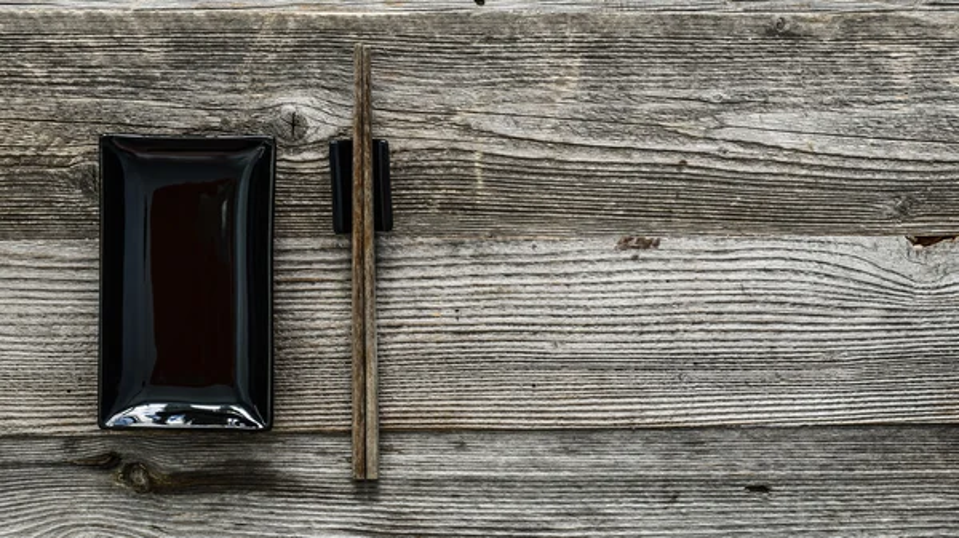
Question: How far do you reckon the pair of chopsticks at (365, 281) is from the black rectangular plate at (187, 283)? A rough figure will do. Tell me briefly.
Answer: My estimate is 4in.

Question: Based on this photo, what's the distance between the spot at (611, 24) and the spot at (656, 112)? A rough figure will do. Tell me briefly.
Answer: Roughly 2in in a straight line.

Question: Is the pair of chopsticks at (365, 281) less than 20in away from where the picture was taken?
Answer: No.

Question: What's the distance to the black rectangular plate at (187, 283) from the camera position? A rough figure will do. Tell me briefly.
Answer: Roughly 26in from the viewpoint.

